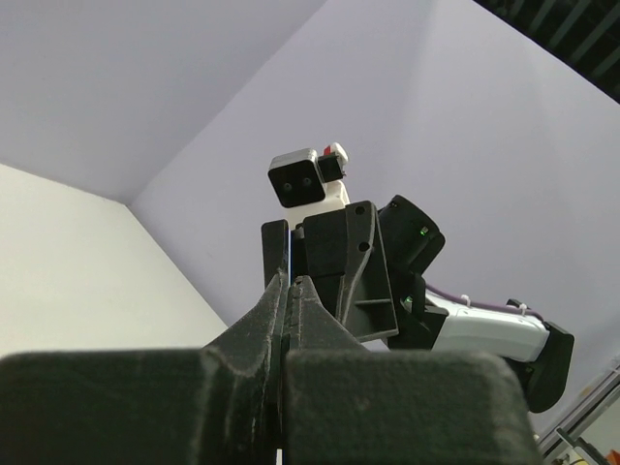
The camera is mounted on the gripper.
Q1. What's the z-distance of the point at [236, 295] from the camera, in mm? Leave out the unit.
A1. 904

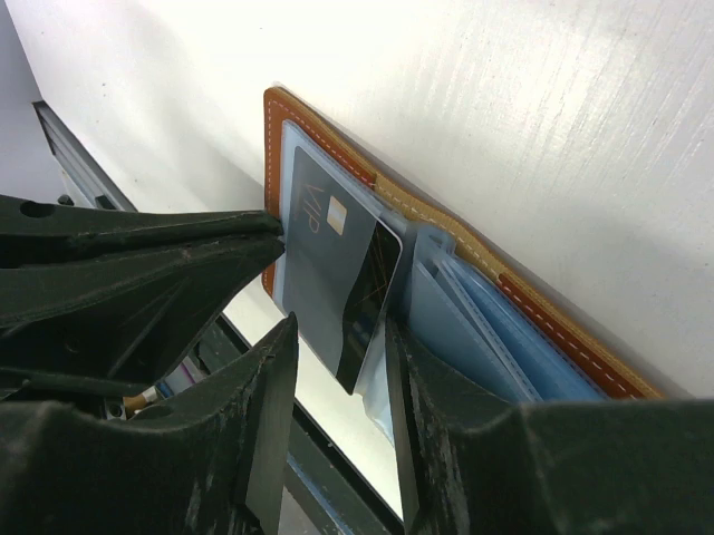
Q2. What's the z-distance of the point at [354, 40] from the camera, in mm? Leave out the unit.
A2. 115

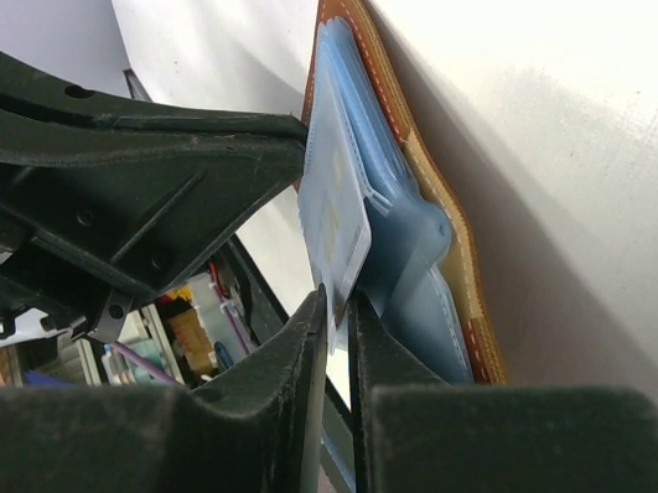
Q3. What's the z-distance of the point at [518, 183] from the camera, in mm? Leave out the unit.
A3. 98

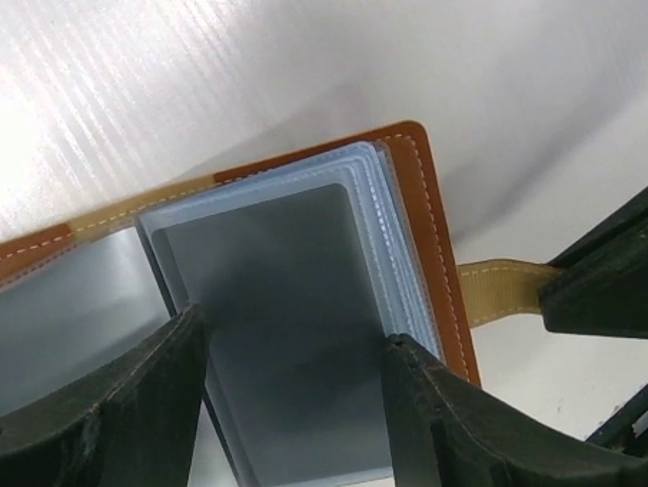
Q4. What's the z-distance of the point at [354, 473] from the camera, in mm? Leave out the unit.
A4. 162

